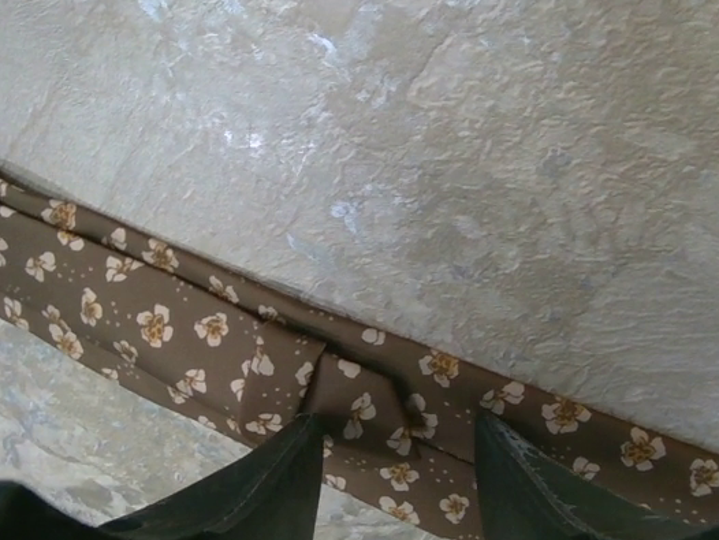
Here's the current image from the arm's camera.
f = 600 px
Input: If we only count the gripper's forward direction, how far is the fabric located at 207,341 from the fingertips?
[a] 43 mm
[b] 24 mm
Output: b
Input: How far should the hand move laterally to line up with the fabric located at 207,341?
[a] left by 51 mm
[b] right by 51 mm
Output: a
